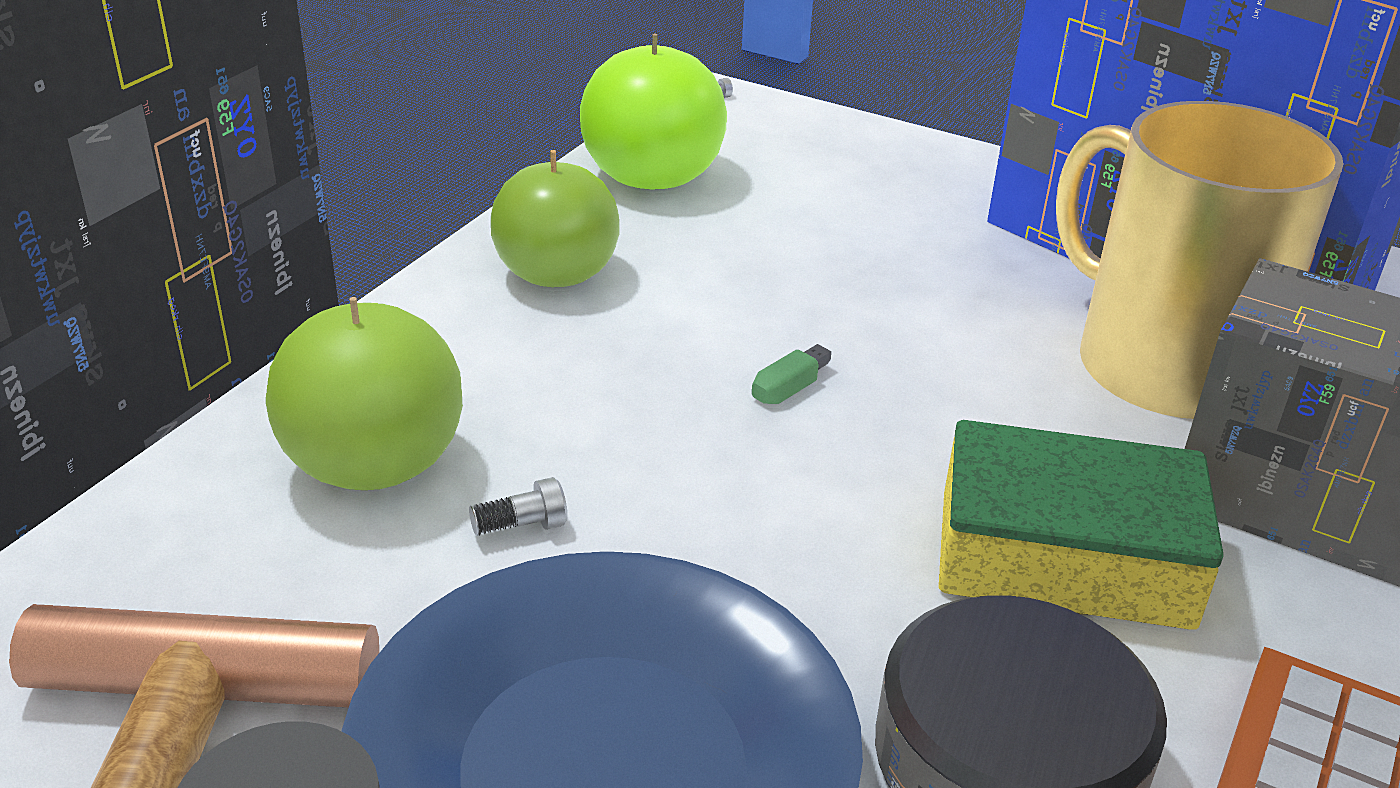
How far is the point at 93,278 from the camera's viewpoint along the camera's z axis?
37.06 inches

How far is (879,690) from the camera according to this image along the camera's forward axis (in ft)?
1.542

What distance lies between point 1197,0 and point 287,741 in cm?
52.2

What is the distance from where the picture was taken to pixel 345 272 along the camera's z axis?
7.784 feet

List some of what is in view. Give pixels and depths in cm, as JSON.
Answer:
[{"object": "can", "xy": [1016, 701], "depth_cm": 42.2}, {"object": "hammer", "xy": [183, 674], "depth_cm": 43.2}]

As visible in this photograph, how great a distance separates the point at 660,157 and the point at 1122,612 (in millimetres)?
334

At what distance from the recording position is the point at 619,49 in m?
3.175

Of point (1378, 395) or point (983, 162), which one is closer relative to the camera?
point (1378, 395)

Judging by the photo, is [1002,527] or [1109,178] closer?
[1002,527]

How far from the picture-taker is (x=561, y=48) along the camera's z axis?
124.71 inches

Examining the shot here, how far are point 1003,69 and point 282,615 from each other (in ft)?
9.545

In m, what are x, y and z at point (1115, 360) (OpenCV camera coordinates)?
(0.178, -0.014, 0.604)

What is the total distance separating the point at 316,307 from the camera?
115.9 cm

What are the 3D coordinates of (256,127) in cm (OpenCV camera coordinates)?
(-32.5, -19.5, 103.3)

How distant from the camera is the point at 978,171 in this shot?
777 mm

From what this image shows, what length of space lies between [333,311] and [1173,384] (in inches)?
13.48

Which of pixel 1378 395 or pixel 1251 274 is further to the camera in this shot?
pixel 1251 274

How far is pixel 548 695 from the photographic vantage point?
458 mm
